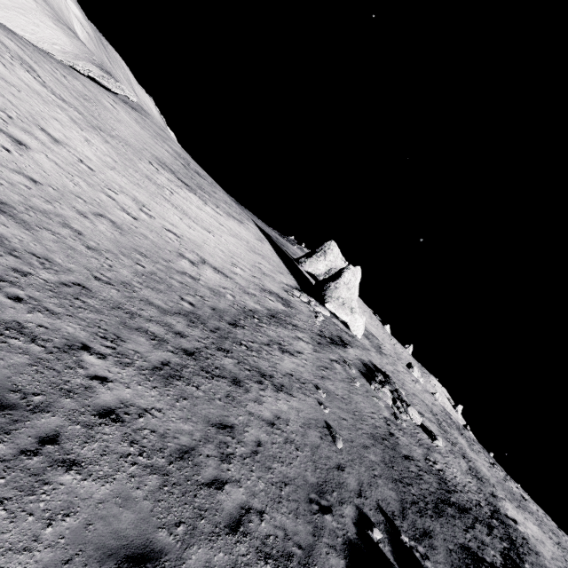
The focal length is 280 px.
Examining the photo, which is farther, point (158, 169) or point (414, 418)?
point (158, 169)

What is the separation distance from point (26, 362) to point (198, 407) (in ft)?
15.3

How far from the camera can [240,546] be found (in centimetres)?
653

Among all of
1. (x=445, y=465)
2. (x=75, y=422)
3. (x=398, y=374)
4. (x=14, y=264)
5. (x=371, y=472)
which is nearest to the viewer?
(x=75, y=422)

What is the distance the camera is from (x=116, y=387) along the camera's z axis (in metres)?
7.77

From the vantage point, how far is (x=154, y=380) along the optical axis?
887cm

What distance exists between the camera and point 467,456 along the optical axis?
22.7 meters

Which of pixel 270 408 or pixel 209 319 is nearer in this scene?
pixel 270 408

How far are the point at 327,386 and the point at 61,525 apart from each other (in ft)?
44.5

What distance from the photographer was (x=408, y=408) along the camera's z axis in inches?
794

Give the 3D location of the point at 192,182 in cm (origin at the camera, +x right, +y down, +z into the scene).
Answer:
(-1001, -1108, 3095)

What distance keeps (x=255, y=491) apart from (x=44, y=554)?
193 inches

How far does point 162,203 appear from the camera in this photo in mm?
21078

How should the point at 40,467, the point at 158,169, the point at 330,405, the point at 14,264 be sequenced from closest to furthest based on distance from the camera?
the point at 40,467, the point at 14,264, the point at 330,405, the point at 158,169

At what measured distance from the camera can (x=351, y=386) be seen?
61.2 ft

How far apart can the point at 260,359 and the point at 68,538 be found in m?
9.80

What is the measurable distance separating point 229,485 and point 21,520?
4432mm

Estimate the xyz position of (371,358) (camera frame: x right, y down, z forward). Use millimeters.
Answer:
(8095, 6944, 26297)

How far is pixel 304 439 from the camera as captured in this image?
451 inches

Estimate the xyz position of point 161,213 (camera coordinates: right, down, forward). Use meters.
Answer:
(-8.52, -4.93, 19.83)

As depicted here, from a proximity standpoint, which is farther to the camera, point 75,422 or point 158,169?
point 158,169

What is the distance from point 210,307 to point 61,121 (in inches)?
612

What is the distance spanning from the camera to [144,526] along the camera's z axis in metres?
5.61
